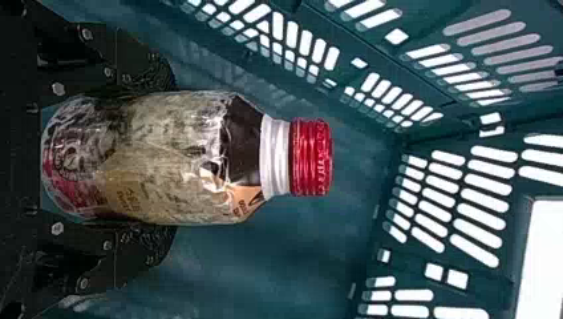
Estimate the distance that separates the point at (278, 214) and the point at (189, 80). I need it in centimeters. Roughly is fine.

16 centimeters

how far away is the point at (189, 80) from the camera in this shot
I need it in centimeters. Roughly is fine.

28 centimeters

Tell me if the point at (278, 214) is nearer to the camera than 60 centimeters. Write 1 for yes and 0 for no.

1

